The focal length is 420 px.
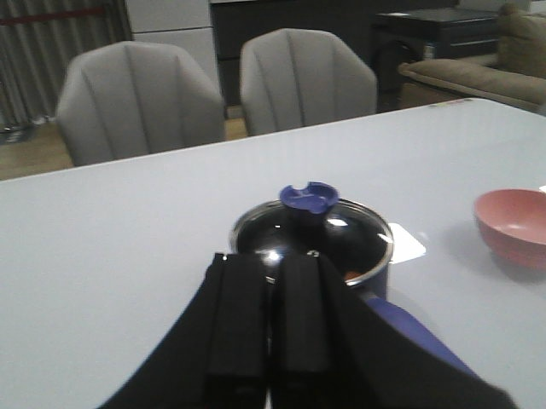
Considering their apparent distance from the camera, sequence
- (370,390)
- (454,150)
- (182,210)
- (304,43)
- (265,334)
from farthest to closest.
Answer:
(304,43)
(454,150)
(182,210)
(265,334)
(370,390)

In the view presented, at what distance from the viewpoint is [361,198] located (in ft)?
2.235

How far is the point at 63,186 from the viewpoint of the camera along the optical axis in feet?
2.616

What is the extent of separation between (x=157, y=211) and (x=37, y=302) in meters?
0.224

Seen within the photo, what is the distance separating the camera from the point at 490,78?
58.77 inches

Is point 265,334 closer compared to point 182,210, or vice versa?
point 265,334

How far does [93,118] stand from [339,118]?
2.480 feet

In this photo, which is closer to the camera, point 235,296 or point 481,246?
point 235,296

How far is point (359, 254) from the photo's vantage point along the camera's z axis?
0.400m

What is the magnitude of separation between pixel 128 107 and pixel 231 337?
123.4cm

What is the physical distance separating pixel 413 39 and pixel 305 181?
4.892 ft

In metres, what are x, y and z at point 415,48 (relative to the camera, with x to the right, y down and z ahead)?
(0.648, -0.638, 1.941)

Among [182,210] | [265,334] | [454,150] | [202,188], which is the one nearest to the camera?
[265,334]

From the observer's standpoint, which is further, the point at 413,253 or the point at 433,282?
the point at 413,253

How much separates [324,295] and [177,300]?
42.5 centimetres

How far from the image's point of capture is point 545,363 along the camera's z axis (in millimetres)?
388

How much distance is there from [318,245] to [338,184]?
34.2 cm

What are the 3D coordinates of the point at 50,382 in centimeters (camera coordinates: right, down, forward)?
(-21.3, 18.7, 40.7)

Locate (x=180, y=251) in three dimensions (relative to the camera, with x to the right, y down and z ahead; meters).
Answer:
(-0.129, 0.090, 0.585)

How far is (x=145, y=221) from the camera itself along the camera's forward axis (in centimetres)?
66.4

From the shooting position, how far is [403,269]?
20.34 inches

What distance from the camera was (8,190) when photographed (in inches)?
31.16

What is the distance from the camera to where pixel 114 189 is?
771 millimetres
